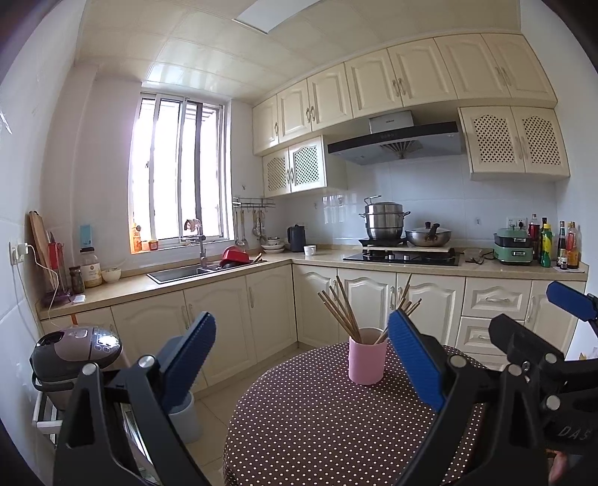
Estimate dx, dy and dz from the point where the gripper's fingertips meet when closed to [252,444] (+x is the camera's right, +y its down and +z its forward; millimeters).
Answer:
(-83, 296, 151)

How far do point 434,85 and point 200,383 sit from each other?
7.838 ft

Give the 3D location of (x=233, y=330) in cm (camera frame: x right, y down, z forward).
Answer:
(-43.4, 51.4, 137.3)

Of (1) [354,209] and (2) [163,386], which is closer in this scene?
(2) [163,386]

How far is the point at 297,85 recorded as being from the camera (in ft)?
5.47

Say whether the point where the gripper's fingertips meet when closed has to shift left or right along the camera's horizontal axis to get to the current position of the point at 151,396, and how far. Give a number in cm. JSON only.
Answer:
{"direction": "left", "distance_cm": 4.9}

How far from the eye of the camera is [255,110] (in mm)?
2060

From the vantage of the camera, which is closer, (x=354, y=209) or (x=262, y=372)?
(x=262, y=372)

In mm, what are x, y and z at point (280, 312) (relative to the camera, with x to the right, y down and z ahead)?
(-155, 473, 1700)

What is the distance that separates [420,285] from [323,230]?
4.150 ft

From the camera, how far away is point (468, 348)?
3.177ft

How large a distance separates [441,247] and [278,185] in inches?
60.82

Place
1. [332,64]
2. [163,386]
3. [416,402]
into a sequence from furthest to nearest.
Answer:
[332,64]
[416,402]
[163,386]

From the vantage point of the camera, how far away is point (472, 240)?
1356mm

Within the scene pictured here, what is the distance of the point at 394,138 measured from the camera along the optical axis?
1.20 m

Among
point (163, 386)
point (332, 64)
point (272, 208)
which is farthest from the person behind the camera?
point (272, 208)

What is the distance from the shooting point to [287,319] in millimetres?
1759

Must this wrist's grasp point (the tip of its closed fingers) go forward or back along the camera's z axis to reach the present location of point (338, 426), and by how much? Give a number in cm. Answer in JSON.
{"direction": "forward", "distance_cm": 19.1}

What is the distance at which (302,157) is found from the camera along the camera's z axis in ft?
6.26

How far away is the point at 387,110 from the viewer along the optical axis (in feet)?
4.06

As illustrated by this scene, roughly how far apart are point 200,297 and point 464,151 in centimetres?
204.6

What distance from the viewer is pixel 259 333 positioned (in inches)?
60.66

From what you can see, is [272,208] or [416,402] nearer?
[416,402]

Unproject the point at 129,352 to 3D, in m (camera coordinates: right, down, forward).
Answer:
(-0.879, 0.525, 0.847)

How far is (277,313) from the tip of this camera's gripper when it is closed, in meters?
1.62

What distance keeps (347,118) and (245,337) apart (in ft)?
5.57

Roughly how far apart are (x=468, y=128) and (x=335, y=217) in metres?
1.44
